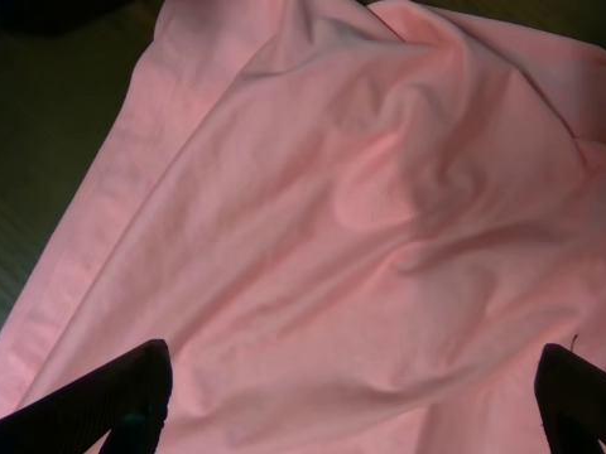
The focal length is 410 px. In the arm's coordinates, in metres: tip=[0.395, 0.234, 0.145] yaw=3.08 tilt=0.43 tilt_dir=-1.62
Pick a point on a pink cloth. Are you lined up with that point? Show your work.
Pink cloth: pixel (400, 194)
Where the gripper would land: (355, 283)
Offset right in the picture ~ 0.027 m
Offset up in the picture ~ 0.054 m
Picture right, in the arm's axes = (cos(yaw), sin(yaw)) = (cos(3.08), sin(3.08)) = (-0.998, 0.062)
Picture up, in the arm's axes = (-sin(yaw), cos(yaw)) = (-0.062, -0.998)
Move = offset right * picture right + offset up * picture up = 0.027 * (-0.998, 0.062) + 0.054 * (-0.062, -0.998) = (-0.030, -0.052) m
Target = tip + move = (0.395, 0.234) + (-0.030, -0.052) = (0.365, 0.182) m
Length of the move = sqrt((-0.030)**2 + (-0.052)**2) = 0.060 m
Lined up (within 0.02 m)? 0.060 >= 0.02, so no
